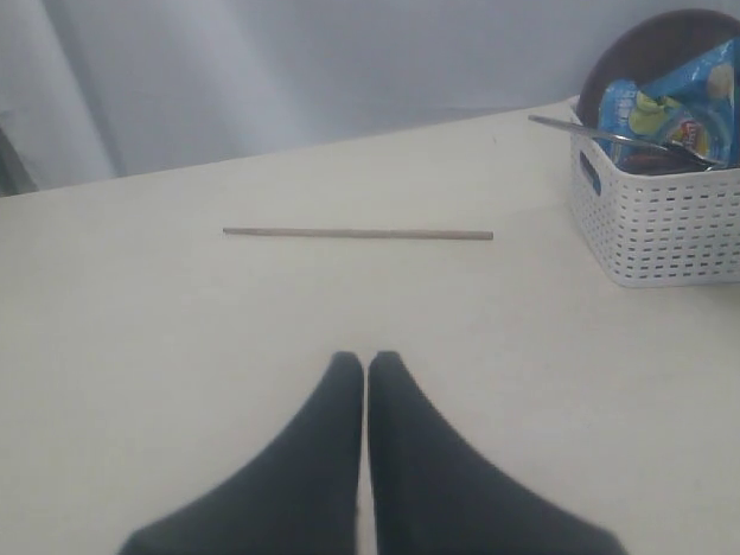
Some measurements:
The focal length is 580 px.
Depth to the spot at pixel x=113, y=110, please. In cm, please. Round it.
Seen from the camera, the spot at pixel x=113, y=110 lies at a depth of 66 centimeters.
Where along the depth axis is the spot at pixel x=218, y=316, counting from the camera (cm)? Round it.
The range from the camera to the spot at pixel x=218, y=316 is 42 centimeters.
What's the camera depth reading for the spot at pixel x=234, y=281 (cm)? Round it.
The camera sees the spot at pixel x=234, y=281 at a depth of 45 centimeters.
